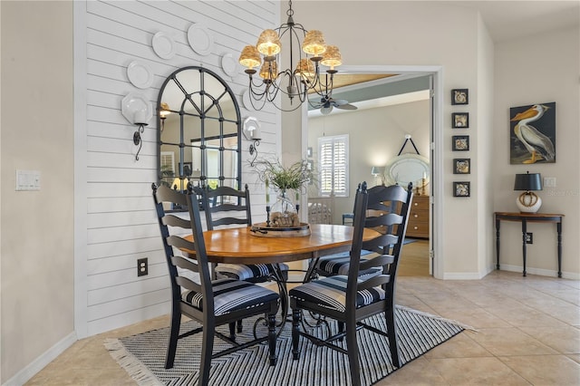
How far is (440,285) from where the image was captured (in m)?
3.80

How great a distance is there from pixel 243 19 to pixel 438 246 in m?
3.11

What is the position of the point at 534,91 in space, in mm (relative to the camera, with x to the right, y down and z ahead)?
(2853, -1180, 4340)

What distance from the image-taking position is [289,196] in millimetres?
3857

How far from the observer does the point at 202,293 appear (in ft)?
5.74

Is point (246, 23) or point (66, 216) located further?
point (246, 23)

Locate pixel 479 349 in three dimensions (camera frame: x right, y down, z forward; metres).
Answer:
(1.18, 0.98, 2.32)

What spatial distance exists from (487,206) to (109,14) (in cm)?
423

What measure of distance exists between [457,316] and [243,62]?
2491 millimetres

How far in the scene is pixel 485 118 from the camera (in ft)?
14.1

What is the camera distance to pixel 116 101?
2.69 m

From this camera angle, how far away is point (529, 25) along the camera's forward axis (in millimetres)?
4156

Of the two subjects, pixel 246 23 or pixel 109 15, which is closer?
pixel 109 15

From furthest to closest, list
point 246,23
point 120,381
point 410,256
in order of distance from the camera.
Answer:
point 410,256 > point 246,23 > point 120,381

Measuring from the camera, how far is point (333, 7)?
399 cm

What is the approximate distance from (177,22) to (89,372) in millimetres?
2618

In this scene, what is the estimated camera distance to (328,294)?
192cm

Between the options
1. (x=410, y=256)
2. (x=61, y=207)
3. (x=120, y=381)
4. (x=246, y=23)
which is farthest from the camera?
(x=410, y=256)

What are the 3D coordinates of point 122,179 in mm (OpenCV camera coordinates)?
(-1233, -97, 2740)

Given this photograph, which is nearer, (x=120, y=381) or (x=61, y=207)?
(x=120, y=381)

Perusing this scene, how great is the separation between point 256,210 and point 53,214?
1834 mm

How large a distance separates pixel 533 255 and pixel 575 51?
2.35 metres

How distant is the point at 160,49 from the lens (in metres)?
2.94
